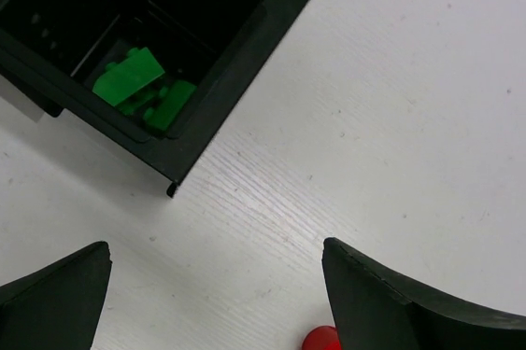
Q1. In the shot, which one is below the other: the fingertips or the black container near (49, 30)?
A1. the fingertips

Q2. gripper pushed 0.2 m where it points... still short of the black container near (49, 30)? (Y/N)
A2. N

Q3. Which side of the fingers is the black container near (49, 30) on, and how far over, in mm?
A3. 77 mm left

